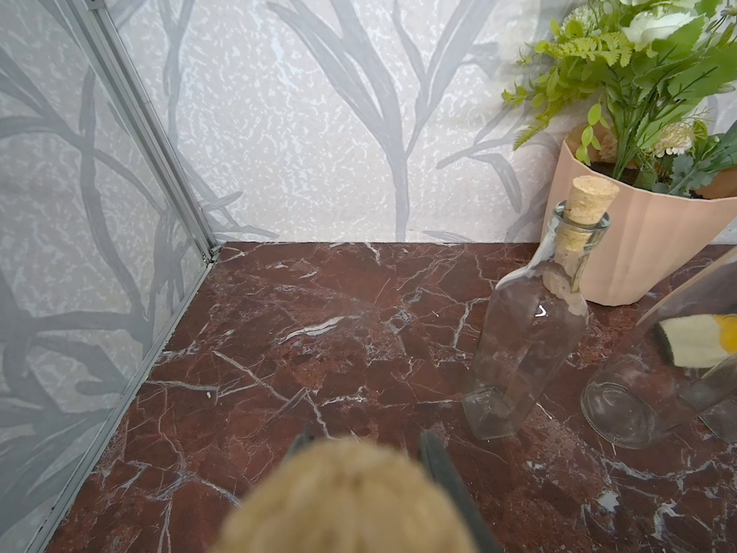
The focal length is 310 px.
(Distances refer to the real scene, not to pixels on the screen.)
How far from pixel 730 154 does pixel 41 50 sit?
78.4 centimetres

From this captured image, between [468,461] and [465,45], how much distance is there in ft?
1.548

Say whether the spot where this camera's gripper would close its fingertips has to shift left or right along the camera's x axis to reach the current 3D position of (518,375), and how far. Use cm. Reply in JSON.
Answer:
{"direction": "right", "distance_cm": 12.3}

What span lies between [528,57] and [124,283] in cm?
63.9

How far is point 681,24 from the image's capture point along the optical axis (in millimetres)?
268

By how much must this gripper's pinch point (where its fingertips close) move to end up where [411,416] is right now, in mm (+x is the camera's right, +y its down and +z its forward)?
(50, 104, 269)

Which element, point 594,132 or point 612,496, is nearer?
point 612,496

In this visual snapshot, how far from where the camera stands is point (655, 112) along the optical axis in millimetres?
343

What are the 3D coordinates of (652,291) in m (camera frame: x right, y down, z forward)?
(0.424, 0.021, 0.463)

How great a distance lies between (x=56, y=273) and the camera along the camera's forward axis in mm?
372

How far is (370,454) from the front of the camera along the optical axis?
8.3 cm

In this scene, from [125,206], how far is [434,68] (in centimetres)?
48.4

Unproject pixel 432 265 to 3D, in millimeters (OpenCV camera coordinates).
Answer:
(110, -17, 532)

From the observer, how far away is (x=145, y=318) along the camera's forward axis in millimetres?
498

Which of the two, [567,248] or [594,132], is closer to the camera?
[567,248]

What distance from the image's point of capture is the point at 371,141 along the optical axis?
0.490 m

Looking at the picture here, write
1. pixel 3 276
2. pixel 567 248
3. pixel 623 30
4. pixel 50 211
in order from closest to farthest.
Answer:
pixel 567 248, pixel 623 30, pixel 3 276, pixel 50 211

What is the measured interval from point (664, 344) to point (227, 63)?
579 millimetres

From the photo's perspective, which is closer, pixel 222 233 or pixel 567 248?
pixel 567 248

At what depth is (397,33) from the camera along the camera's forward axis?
398 millimetres

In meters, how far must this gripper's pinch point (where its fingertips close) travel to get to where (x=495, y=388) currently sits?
0.224

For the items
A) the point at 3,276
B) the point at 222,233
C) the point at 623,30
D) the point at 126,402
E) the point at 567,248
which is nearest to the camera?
the point at 567,248

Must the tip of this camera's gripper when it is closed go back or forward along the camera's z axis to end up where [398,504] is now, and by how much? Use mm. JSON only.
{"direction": "back", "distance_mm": 29}

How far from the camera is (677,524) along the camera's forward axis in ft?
0.937

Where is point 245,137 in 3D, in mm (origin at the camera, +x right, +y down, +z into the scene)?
(-196, -209, 496)

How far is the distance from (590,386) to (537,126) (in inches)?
13.37

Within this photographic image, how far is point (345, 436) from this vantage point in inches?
13.88
